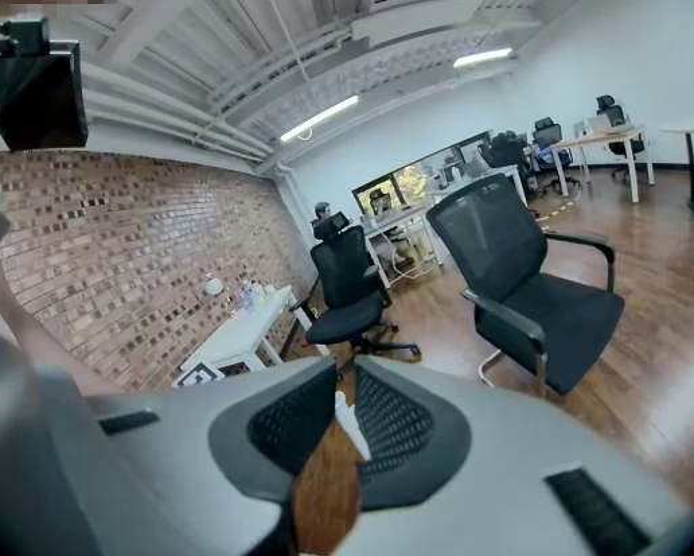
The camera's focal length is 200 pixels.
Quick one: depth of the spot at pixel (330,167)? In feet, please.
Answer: roughly 12.1 ft
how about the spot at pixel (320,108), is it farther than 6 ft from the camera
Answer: yes
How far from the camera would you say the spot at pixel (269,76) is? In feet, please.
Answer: roughly 5.3 ft
